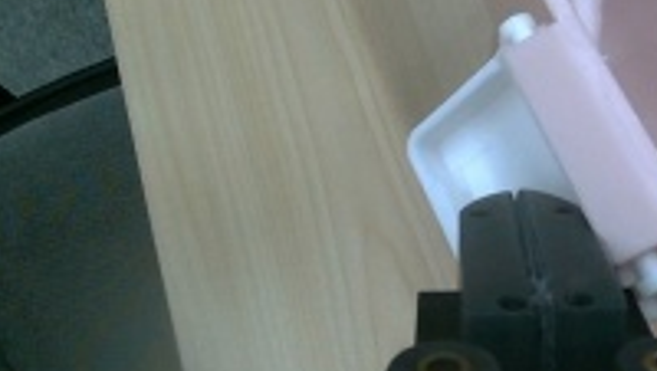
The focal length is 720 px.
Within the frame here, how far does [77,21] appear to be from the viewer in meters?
1.183

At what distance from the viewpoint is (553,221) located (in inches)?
3.79

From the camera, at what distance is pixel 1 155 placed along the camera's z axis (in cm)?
38.9

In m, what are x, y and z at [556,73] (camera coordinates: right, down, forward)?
(0.031, -0.015, 0.094)

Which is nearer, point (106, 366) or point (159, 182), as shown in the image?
point (159, 182)

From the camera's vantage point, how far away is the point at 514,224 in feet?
0.329

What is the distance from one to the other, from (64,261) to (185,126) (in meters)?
0.131

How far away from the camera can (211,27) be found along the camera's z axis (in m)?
0.273

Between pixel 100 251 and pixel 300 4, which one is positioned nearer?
pixel 300 4

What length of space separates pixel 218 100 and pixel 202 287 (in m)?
0.066

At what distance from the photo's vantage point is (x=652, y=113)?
20.3 centimetres

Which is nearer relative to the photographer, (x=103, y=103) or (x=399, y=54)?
(x=399, y=54)

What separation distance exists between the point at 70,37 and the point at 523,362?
1198mm

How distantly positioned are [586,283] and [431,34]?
6.76 inches

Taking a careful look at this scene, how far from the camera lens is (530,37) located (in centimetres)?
9.7

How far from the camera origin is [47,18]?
120.8 cm

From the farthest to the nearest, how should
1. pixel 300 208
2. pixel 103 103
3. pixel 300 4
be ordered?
pixel 103 103 → pixel 300 4 → pixel 300 208

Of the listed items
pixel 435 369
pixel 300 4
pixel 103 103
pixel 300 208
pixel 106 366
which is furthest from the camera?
pixel 103 103

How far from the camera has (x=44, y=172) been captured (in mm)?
375

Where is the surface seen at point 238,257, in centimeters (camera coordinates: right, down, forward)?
(-2.8, 2.4, 24.3)

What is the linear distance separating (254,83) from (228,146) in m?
0.024

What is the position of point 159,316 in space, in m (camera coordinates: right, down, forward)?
(-0.077, 0.062, 0.350)
